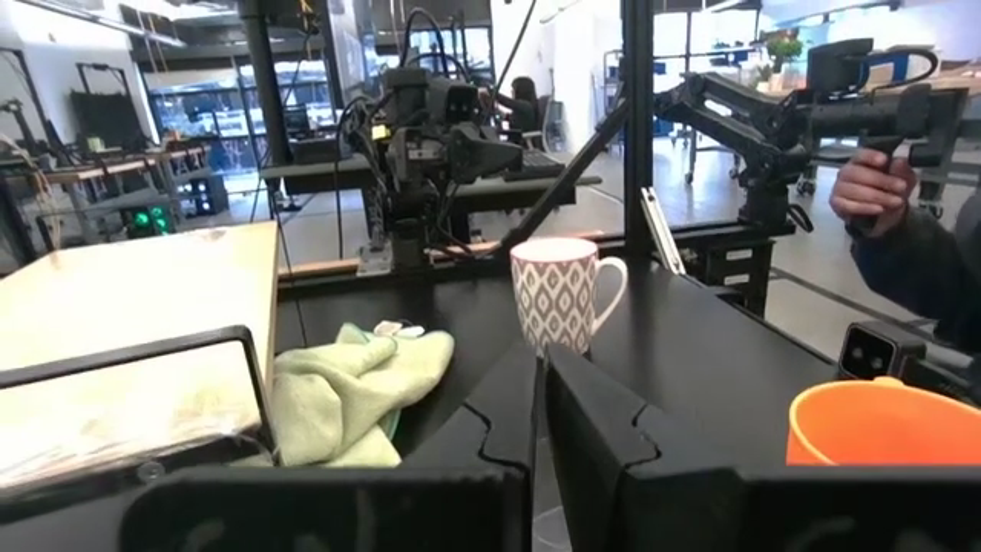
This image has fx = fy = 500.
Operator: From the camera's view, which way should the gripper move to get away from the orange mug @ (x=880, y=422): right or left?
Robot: left
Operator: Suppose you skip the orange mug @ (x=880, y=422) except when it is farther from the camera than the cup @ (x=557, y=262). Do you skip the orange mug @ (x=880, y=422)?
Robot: yes
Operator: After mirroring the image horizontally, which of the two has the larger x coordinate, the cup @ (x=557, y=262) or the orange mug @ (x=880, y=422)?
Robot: the cup
